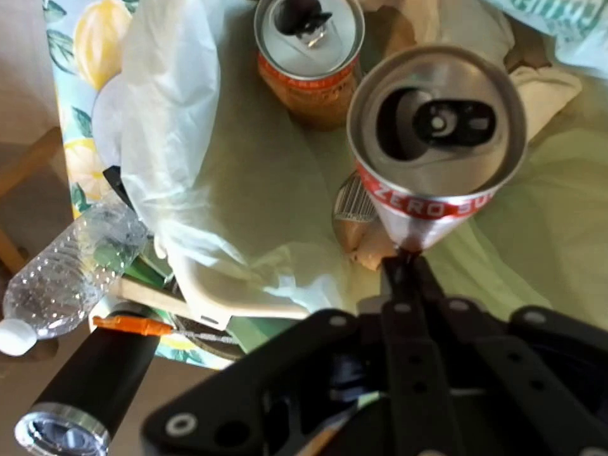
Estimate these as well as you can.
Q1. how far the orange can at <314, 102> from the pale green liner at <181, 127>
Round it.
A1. approximately 0.09 metres

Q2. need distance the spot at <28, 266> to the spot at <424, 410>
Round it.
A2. approximately 0.39 metres

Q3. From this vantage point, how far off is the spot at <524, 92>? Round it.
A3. approximately 0.33 metres

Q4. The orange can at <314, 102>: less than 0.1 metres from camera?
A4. nope

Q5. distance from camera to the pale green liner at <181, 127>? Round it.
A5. approximately 0.20 metres

